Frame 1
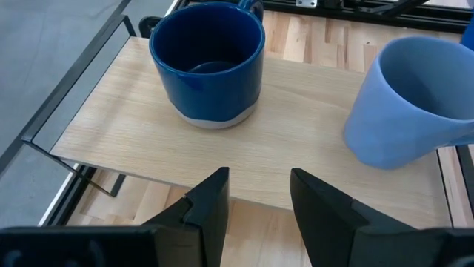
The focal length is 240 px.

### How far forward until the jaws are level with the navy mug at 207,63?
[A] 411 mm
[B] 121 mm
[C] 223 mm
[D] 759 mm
C

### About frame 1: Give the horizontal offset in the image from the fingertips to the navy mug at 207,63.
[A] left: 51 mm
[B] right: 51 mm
A

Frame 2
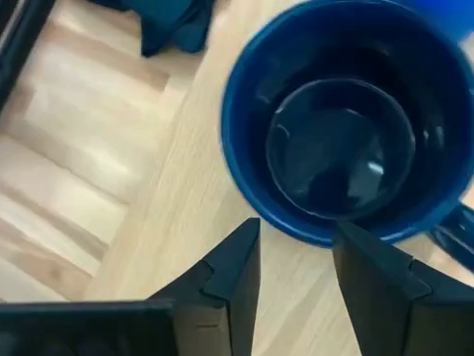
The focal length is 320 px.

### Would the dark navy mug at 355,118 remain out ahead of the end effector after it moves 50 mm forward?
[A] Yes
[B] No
A

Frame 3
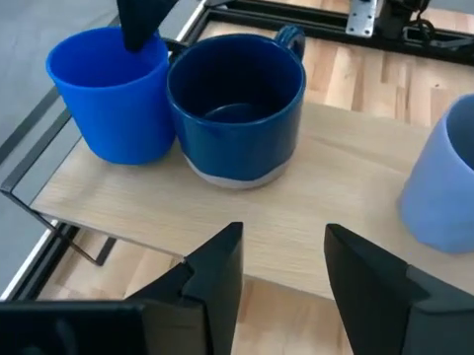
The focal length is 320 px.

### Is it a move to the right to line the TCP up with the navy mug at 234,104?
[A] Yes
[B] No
B

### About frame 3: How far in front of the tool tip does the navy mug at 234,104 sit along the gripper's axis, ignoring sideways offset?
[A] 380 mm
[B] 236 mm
B

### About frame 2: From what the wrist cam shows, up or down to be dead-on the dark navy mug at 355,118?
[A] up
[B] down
A

